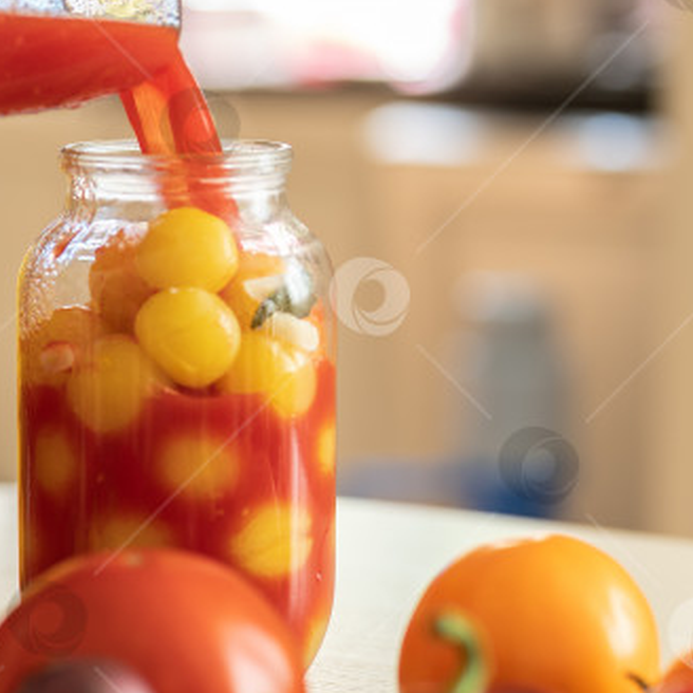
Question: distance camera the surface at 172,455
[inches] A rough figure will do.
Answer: It's 41 in away.

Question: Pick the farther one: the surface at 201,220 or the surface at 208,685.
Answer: It's the surface at 201,220.

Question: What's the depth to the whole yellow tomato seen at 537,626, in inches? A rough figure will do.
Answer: Its depth is about 39 in.

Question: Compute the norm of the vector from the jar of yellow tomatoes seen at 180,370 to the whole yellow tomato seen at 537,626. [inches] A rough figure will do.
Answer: Estimated: 6 in.

